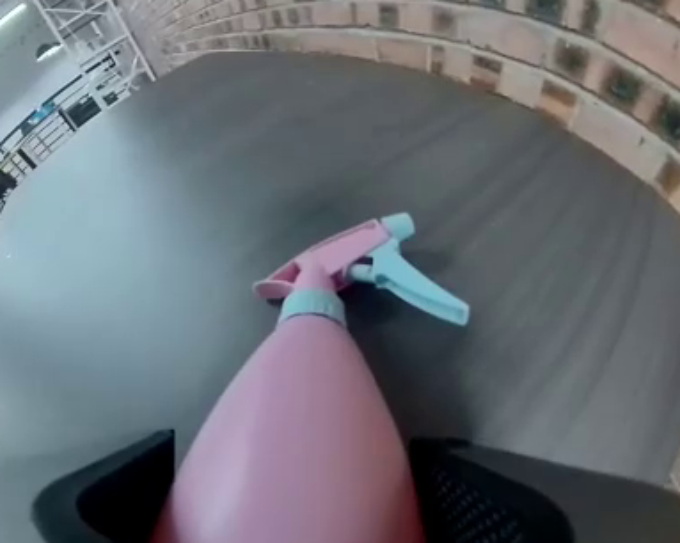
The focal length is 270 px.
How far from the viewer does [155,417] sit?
111 millimetres

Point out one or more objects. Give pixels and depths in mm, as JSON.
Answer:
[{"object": "pink spray bottle", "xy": [277, 444], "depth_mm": 61}]

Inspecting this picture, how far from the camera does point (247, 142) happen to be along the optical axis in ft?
0.864

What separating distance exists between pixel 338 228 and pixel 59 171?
2.233ft

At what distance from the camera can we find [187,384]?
0.404ft

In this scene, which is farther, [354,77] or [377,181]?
[354,77]

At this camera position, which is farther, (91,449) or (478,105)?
(478,105)

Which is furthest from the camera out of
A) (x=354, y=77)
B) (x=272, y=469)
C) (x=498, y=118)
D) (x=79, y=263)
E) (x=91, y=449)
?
(x=354, y=77)

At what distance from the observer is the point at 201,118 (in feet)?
1.099

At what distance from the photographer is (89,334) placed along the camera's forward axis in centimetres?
14.4

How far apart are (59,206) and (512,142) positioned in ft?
1.975

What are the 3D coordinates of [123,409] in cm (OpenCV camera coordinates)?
(-12.9, 8.2, 11.3)

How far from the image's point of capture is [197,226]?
196mm

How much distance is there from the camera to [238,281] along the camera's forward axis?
0.528 ft

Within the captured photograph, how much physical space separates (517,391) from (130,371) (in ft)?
0.725

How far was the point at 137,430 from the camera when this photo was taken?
10.6cm

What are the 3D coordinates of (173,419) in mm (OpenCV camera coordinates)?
(-88, 80, 111)

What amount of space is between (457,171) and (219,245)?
0.192 meters
